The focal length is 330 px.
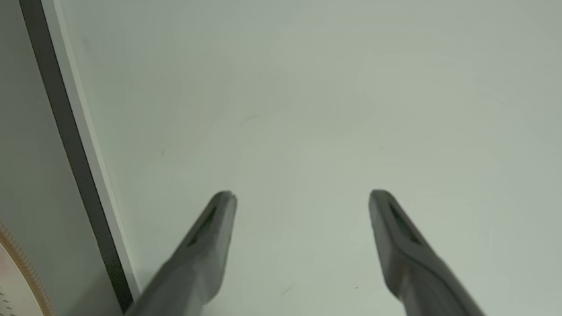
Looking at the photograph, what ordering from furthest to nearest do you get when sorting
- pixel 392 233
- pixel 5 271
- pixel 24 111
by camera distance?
pixel 24 111, pixel 5 271, pixel 392 233

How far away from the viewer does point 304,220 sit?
27.13 inches

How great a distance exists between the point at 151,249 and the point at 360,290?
50.2 centimetres

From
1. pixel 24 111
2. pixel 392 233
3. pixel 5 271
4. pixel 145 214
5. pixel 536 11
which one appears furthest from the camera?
pixel 145 214

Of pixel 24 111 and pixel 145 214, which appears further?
pixel 145 214

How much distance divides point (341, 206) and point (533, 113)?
14.97 inches

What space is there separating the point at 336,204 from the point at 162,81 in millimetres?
405

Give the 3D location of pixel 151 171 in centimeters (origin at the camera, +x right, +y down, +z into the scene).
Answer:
(-26.5, 2.8, 68.5)

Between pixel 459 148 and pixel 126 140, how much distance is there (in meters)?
0.641

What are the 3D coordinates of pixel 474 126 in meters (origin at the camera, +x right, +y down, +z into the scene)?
(0.346, -0.056, 0.570)

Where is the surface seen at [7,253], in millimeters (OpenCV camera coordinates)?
(-330, 116, 392)

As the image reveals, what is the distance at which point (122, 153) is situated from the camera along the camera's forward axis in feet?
2.226

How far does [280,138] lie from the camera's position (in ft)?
2.039

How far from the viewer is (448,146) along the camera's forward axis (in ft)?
1.937

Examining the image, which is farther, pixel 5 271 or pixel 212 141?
pixel 212 141

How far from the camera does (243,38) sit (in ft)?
1.832

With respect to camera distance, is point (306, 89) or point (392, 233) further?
point (306, 89)

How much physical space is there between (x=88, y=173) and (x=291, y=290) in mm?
519

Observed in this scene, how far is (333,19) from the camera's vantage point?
53.0cm

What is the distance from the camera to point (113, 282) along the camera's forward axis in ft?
2.683

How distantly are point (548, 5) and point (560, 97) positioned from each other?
0.155 metres

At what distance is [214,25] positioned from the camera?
555mm

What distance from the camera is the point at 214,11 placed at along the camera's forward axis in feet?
1.795
